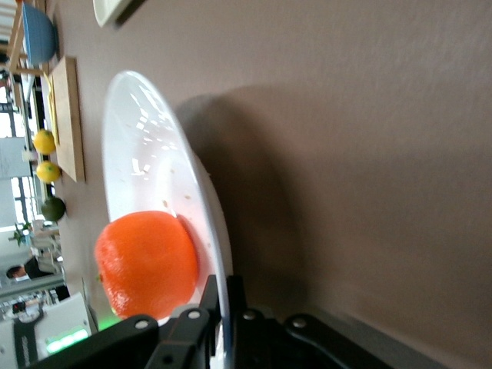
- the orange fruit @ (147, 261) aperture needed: 6.2 cm.
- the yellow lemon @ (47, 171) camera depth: 90.9 cm.
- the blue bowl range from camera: 67.5 cm.
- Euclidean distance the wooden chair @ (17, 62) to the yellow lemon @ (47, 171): 33.3 cm.
